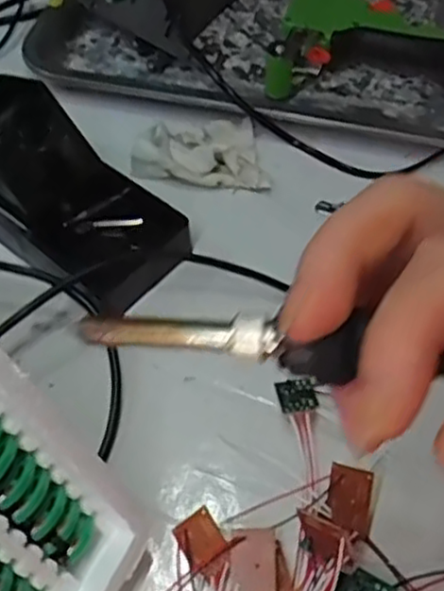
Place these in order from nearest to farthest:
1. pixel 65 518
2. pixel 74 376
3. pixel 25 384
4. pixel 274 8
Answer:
pixel 25 384 → pixel 65 518 → pixel 74 376 → pixel 274 8

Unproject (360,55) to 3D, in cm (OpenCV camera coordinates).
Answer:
(10.1, -17.6, 50.3)

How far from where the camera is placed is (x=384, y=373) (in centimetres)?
15.1

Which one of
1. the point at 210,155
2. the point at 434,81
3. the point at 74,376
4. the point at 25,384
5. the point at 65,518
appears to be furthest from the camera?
the point at 434,81

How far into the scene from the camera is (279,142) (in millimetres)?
466

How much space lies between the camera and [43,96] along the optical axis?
375mm

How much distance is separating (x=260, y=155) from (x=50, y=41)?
183 mm

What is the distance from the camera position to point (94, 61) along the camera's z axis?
511 mm

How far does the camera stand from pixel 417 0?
0.56 meters

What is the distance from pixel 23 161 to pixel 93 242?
6.1 centimetres

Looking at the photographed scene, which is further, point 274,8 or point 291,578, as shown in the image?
point 274,8

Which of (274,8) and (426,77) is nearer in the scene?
(426,77)

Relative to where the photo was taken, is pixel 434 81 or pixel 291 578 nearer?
pixel 291 578

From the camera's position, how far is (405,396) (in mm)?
150

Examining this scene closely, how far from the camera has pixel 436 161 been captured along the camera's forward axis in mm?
450

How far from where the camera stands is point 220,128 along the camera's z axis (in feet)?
1.54

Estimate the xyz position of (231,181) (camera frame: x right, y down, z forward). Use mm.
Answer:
(6, -71, 431)

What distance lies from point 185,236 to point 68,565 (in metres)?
0.18

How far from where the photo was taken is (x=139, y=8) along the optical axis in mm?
501

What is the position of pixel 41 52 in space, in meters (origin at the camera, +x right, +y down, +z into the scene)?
(-0.129, -0.173, 0.491)

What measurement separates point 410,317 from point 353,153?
324 millimetres

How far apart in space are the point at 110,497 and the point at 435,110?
13.87 inches

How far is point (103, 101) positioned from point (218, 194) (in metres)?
0.11
